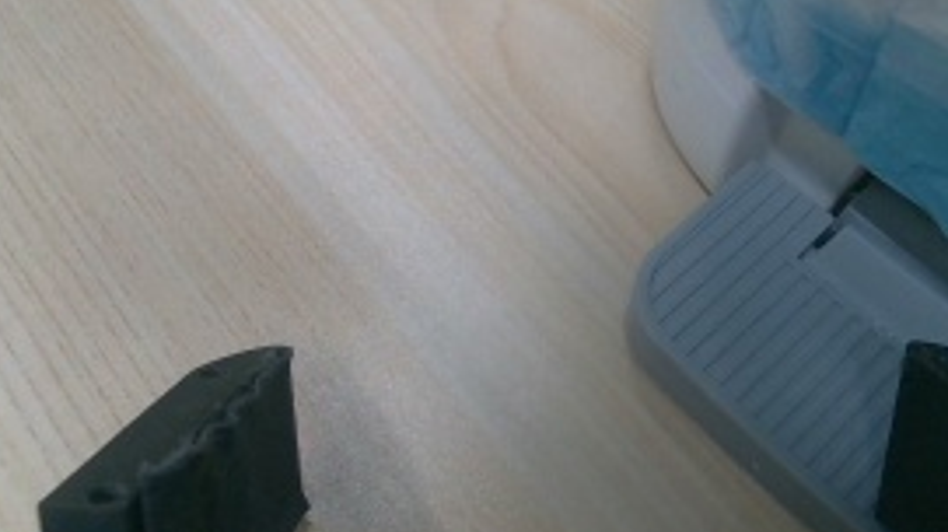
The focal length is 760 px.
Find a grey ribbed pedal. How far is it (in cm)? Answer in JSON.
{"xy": [753, 341], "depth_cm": 10.9}
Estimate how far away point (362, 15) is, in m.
0.153
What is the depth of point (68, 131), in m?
0.129
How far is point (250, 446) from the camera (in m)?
0.076
